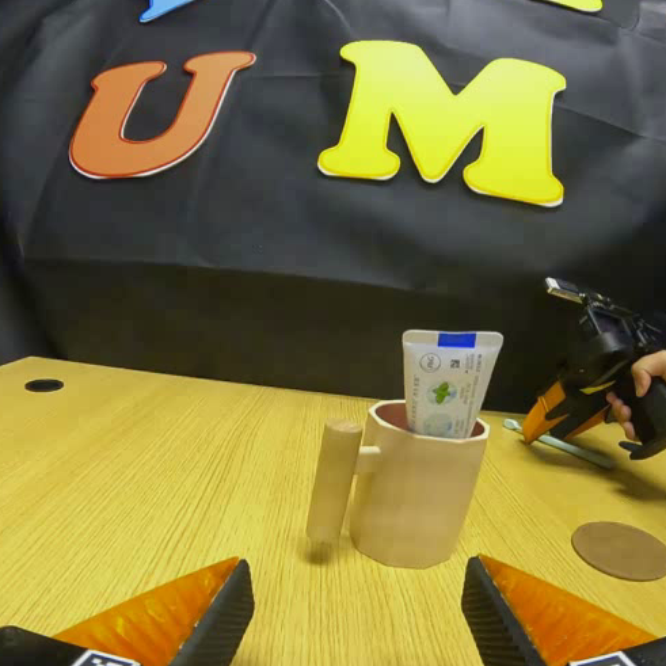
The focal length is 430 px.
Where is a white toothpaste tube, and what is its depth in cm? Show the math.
Position in the image: (446, 356)
Edges: (406, 383), (488, 384)
Size in pixels = sqrt((488 - 406)^2 + (384 - 383)^2) = 82 px
True size: about 4.0 cm
Distance from the camera = focal length * true size / size in pixels = 430 * 4.0 / 82 = 21.0 cm
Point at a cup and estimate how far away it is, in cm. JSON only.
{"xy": [417, 471], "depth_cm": 21.7}
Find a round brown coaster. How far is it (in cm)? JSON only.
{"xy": [621, 550], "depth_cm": 26.5}
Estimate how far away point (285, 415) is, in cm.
46.2
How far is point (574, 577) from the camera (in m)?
0.232
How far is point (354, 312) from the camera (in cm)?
51.7
